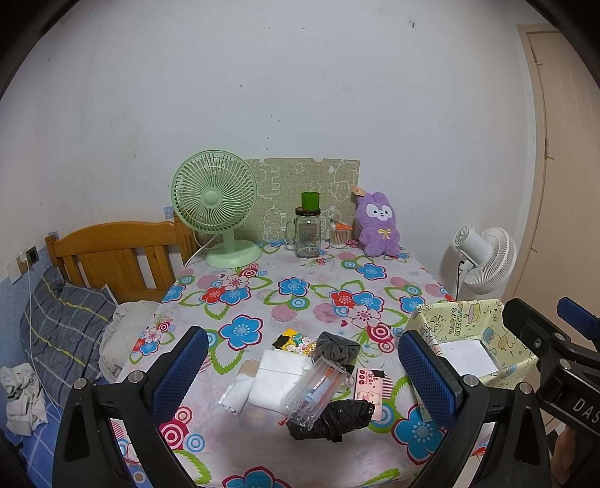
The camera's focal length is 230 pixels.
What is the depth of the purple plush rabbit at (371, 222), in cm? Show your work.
True span ~ 13.5 cm
Edge pixels: (354, 223), (396, 221)
Span in the image = sqrt((396 - 354)**2 + (223 - 221)**2) = 42 px
Distance from the camera = focal length * true span / span in the image = 230 * 13.5 / 42 = 73.9 cm
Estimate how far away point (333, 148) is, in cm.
67.4
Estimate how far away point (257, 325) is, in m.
0.42
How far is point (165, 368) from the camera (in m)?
0.07
